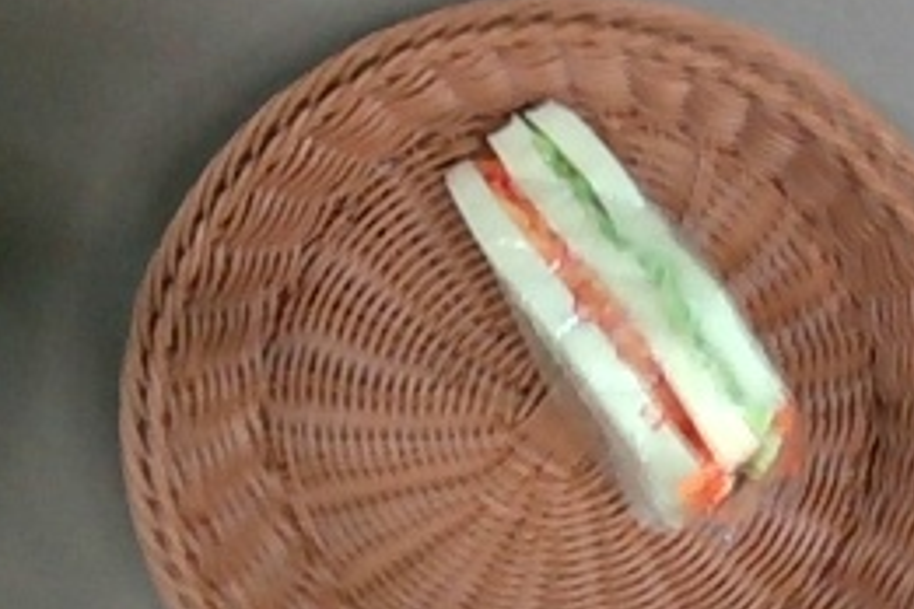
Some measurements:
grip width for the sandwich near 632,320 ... 5 centimetres
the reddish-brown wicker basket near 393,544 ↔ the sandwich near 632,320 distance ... 16 centimetres
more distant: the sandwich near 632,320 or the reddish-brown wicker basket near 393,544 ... The reddish-brown wicker basket
